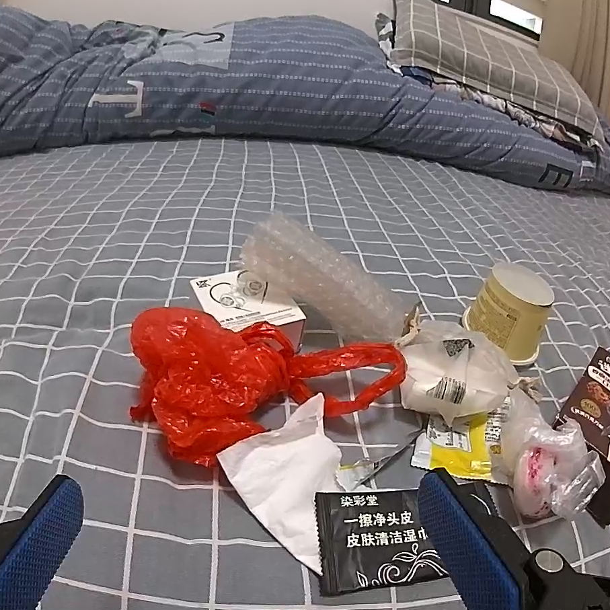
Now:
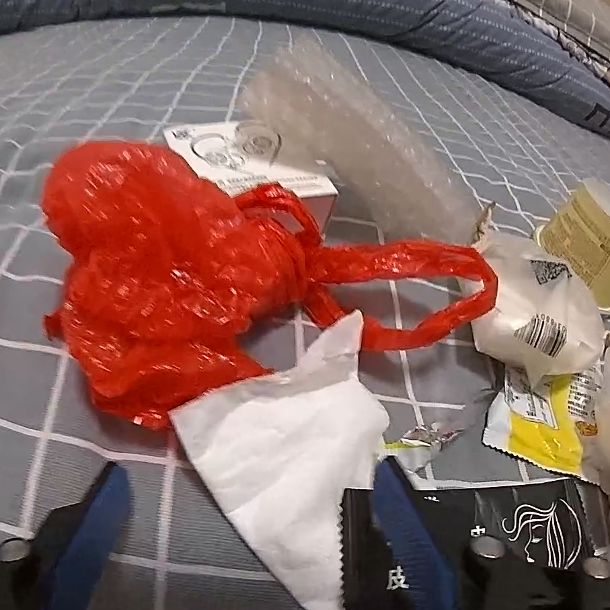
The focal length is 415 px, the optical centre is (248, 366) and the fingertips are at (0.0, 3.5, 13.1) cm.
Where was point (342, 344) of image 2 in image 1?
[309, 412]
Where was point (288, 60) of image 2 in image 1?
[266, 235]
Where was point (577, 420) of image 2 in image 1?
[491, 444]
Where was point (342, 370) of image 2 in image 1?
[310, 427]
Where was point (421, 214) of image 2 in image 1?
[361, 324]
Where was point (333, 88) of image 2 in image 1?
[296, 249]
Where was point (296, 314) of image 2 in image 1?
[284, 398]
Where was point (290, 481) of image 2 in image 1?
[284, 489]
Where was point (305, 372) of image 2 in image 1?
[288, 429]
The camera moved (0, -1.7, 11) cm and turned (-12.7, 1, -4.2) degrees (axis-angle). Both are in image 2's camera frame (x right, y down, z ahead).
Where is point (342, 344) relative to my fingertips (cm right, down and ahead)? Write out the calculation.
Same point in image 1: (309, 412)
Lens distortion: small
Without the rotation = (309, 412) rotated by (12.7, -1, 4.2) degrees = (301, 324)
Parallax in x = 301 − 342 = -41 px
Pixels from centre = 301 − 248 = 53 px
Depth = (focal length × move right − pixels from centre × move ahead) / parallax = (415 × 0 − 53 × 11) / (-41) = (0 − 583) / (-41) = -583 / (-41) = 14.2 cm
Right of the camera = (x − centre x) × depth / focal length = (342 − 248) × 14.2 / 415 = 3.2 cm
Down from the camera = (y − centre y) × depth / focal length = (344 − 366) × 14.2 / 415 = -0.8 cm
From the fingertips = (right, down, depth) − fingertips = (3.2, -0.8, 14.2) − (0.0, 3.5, 13.1) = (3.2, -4.3, 1.1) cm
Between the fingers? no
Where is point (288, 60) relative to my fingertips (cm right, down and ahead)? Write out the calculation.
Same point in image 1: (266, 235)
Lens distortion: too large to triangulate
Estimated depth ≈ 15.1 cm
Right of the camera ≈ 1.8 cm
Down from the camera ≈ -14.0 cm
From the fingertips = (right, down, depth) − fingertips = (1.8, -14.0, 15.1) − (0.0, 3.5, 13.1) = (1.8, -17.5, 2.0) cm
Between the fingers? no
